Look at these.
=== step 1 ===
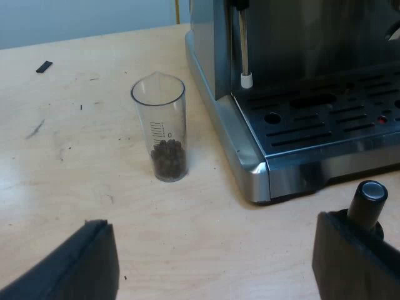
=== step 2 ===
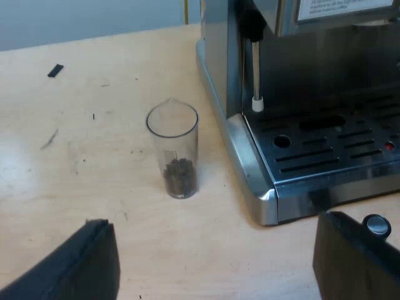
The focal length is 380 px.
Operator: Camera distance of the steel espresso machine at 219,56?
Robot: Around 43.8 centimeters
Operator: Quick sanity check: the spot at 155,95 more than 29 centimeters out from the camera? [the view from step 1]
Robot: Yes
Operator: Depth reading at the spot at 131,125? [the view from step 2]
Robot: Around 53.0 centimeters
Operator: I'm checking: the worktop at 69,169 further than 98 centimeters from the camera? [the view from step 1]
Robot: No
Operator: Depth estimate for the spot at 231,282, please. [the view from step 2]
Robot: Around 38.1 centimeters
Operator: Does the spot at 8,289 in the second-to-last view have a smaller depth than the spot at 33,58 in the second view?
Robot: Yes
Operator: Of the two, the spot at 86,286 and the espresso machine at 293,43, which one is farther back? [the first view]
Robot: The espresso machine at 293,43
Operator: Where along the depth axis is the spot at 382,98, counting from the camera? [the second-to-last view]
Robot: Around 43.4 centimeters
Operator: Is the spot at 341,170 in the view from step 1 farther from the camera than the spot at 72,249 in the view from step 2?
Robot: Yes
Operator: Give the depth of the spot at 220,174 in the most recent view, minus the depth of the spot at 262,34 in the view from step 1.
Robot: 6.6 centimeters
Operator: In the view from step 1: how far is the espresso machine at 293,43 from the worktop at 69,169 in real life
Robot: Around 29.6 centimeters
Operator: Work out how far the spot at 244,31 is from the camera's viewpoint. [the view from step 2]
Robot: Around 36.0 centimeters
